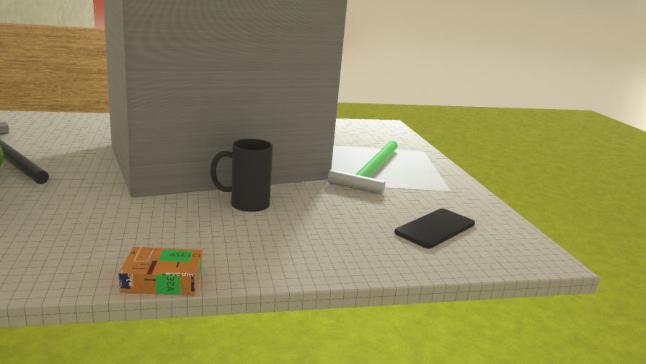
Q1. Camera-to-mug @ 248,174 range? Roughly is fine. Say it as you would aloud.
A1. Ninety-two centimetres

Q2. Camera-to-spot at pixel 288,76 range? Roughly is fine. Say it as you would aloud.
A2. One hundred centimetres

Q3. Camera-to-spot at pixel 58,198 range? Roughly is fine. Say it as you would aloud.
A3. Ninety-four centimetres

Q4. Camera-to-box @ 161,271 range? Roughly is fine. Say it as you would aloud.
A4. Sixty-nine centimetres

